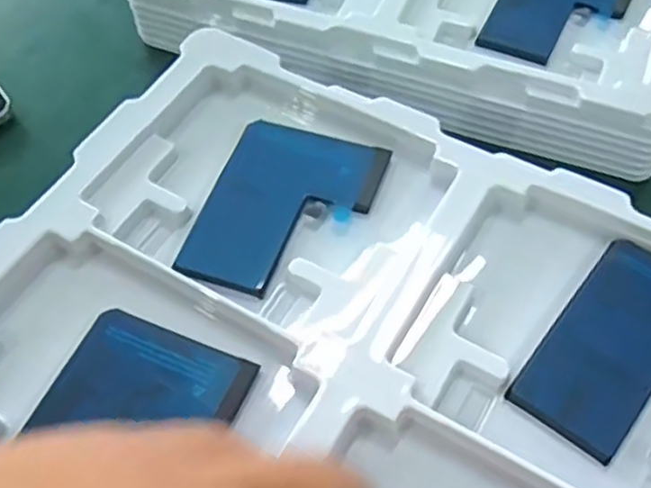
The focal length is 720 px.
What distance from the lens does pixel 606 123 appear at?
12.92 inches

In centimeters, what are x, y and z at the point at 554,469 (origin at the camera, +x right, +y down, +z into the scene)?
(6.9, 6.8, 21.8)

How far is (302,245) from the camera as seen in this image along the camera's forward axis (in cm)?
26.5

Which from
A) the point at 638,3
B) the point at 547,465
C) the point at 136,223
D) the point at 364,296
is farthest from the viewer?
the point at 638,3

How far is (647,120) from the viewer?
322 mm

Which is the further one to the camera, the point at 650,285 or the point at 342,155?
the point at 342,155

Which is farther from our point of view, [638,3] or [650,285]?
[638,3]

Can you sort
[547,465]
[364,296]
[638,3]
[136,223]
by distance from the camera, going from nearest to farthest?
[547,465] < [364,296] < [136,223] < [638,3]

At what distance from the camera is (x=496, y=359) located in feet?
0.774

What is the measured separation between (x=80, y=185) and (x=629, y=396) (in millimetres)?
206

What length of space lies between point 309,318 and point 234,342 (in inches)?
1.04

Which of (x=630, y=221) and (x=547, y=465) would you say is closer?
(x=547, y=465)

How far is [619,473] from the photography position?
218 millimetres

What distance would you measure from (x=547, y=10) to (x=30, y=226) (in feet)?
0.876

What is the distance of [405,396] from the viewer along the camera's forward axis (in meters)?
0.222

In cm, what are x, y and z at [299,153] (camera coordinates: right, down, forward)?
(-1.1, -3.6, 28.5)

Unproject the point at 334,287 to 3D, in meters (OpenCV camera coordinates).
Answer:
(0.003, 0.015, 0.248)

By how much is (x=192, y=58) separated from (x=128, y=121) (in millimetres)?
42

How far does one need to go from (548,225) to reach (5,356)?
200mm

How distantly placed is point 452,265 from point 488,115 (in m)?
0.123

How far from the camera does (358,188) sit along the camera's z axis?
0.276m

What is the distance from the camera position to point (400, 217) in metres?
0.274

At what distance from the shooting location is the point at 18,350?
24.5cm
